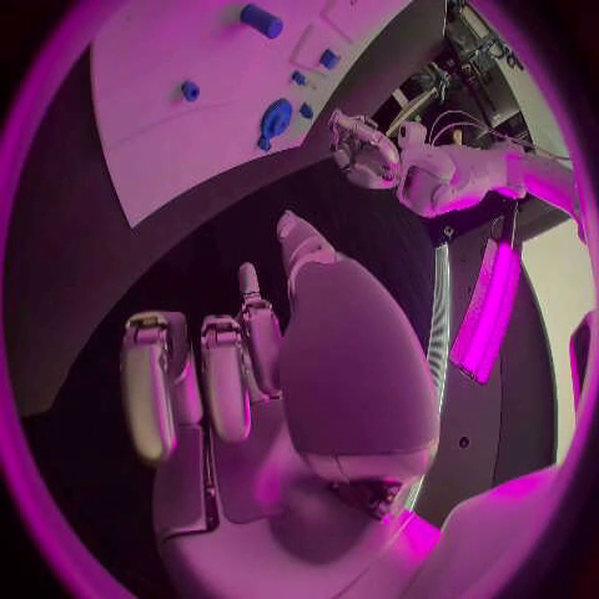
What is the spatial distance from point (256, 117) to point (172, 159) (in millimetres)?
131

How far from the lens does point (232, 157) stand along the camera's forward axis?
0.232m

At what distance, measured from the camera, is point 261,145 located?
0.802ft

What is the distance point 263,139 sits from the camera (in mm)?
236

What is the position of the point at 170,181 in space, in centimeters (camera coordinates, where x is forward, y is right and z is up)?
(16.4, -16.3, 12.4)

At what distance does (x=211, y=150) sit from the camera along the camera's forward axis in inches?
7.20

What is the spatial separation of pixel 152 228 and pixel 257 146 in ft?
0.701

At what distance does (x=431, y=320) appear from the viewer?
4.830 ft

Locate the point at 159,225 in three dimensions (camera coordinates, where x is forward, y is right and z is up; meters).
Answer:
(0.210, -0.220, 0.096)

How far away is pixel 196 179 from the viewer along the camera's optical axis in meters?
0.204

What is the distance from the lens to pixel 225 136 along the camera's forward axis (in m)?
0.181

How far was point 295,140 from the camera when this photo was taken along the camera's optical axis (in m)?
0.328

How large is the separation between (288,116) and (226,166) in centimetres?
12.5

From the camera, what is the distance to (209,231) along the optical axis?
346mm

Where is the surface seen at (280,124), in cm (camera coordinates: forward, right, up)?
(21.6, -2.4, 22.8)

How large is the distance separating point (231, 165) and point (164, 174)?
128 millimetres
